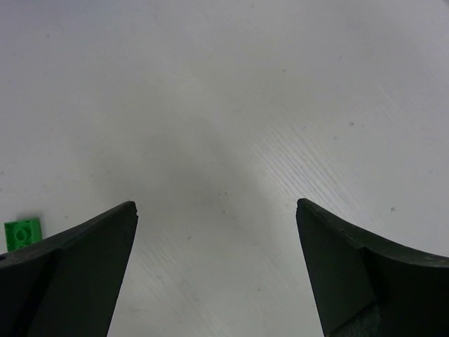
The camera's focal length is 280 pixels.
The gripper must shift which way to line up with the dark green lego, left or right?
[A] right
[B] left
[B]
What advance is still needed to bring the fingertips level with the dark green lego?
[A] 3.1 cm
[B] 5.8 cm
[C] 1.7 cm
[B]
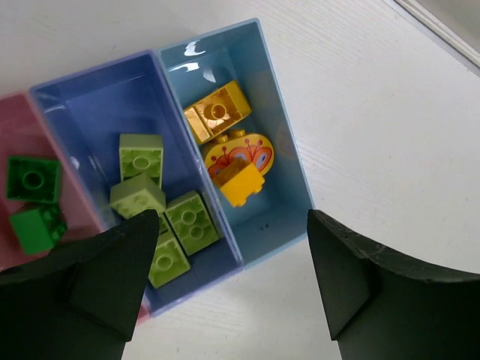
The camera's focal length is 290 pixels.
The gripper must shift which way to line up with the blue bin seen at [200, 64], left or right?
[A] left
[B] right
[A]
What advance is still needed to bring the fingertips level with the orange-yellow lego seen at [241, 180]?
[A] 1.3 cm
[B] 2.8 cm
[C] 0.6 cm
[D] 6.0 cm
[D]
